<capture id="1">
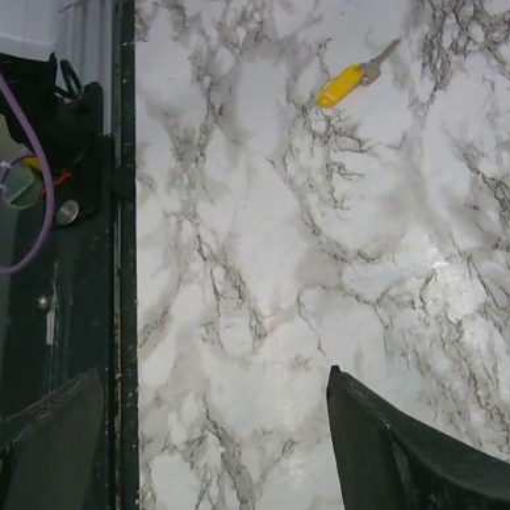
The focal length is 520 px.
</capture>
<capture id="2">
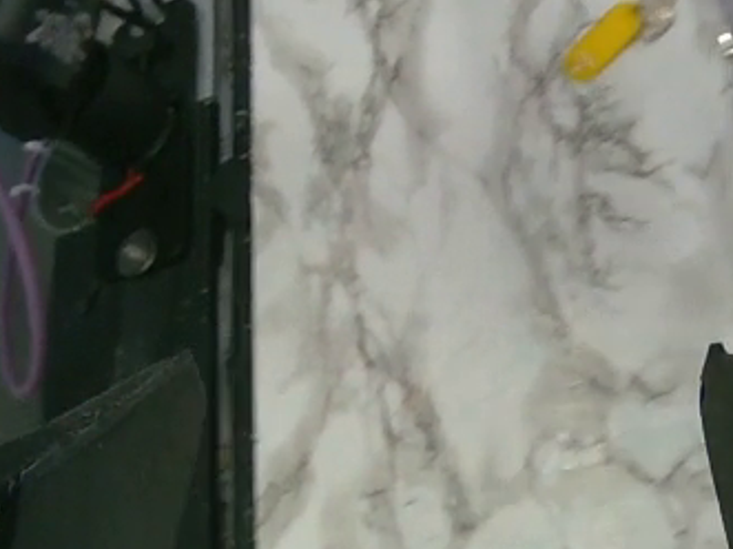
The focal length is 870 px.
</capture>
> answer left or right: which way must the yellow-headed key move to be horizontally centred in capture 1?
left
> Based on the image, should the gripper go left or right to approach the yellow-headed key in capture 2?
right
